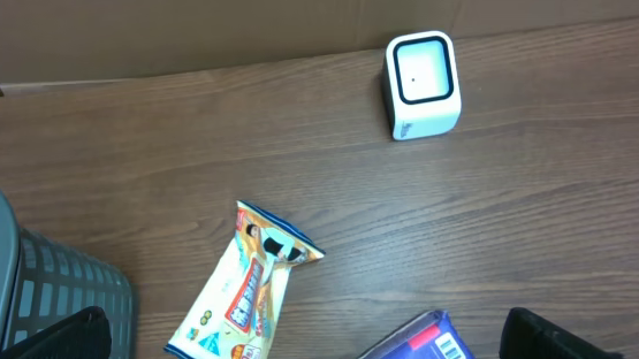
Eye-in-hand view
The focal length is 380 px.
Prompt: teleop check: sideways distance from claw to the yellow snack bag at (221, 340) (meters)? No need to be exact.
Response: Left by 0.10m.

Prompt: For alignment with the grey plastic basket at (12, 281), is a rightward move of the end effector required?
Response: Nope.

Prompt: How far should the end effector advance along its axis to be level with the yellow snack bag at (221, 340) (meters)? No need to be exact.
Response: Approximately 0.27m.

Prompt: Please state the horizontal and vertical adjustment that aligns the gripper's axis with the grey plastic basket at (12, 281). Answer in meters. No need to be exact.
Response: Left by 0.19m and down by 0.09m.

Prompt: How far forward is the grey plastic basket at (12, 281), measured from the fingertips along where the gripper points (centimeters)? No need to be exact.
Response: Approximately 13cm.

